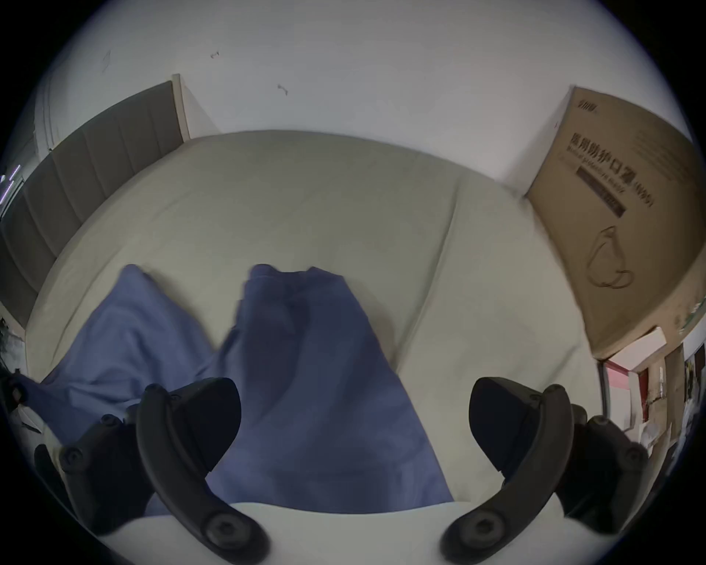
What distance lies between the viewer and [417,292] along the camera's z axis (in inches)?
8.84

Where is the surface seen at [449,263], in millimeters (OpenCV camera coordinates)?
(127, -26, 257)

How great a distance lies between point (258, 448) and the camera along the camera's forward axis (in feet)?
0.39

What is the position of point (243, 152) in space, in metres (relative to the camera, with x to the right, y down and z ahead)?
(-0.283, -0.339, 0.426)

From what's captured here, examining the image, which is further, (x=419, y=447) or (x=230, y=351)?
(x=230, y=351)

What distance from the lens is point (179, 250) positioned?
0.736 feet

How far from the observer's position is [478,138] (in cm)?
47.9

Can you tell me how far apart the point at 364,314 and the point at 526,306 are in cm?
24.1

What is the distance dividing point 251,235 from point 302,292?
11.7cm

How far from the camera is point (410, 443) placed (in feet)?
0.43

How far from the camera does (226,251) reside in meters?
0.23

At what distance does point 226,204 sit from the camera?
288 millimetres

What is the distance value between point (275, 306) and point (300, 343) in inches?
1.72

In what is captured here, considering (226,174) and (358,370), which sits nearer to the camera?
(358,370)

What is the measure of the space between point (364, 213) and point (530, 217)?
1.554 ft

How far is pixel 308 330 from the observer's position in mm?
186

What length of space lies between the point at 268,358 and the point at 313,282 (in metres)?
0.09

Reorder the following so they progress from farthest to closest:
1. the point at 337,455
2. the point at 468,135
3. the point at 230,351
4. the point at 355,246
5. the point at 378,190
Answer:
the point at 468,135
the point at 378,190
the point at 355,246
the point at 230,351
the point at 337,455

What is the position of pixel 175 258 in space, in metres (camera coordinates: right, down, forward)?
(-0.241, -0.033, 0.216)

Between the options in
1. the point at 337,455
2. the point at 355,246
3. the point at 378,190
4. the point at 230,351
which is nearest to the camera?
the point at 337,455

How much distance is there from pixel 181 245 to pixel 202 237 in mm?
37

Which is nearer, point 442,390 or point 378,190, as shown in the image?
point 442,390

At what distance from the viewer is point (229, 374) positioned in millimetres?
148
